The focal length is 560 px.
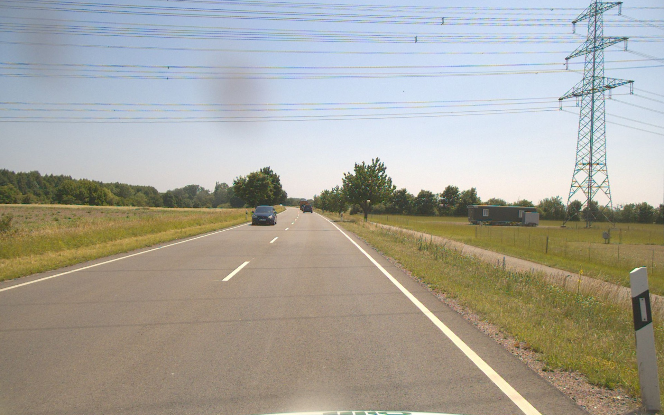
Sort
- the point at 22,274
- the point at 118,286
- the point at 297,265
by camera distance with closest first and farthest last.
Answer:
the point at 118,286, the point at 22,274, the point at 297,265

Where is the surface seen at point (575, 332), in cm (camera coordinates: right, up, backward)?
(306, -157, -717)

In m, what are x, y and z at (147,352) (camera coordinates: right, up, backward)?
(-1.97, -1.46, -5.78)

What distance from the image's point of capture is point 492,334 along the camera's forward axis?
6.79 meters

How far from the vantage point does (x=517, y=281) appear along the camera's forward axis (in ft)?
38.2

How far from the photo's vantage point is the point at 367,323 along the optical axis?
7.36m

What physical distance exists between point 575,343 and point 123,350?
16.7 ft

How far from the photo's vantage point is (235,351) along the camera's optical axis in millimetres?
6030

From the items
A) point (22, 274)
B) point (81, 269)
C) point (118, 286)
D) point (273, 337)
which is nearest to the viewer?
point (273, 337)

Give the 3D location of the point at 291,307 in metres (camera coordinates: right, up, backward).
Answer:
(-0.71, -1.49, -8.49)

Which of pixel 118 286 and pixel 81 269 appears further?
pixel 81 269

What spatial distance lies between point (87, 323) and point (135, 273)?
5.13m

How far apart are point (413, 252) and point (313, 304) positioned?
10894 mm

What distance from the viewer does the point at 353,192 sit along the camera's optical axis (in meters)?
57.5

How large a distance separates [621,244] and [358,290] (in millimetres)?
41427

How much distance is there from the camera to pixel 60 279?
37.0 feet

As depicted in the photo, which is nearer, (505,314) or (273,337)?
(273,337)

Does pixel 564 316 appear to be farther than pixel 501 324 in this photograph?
Yes

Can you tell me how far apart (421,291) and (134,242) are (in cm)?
1419

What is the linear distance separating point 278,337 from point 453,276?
7.15 metres

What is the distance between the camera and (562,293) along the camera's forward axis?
1300cm

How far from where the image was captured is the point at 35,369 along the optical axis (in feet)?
17.1

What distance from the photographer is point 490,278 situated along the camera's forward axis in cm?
1310
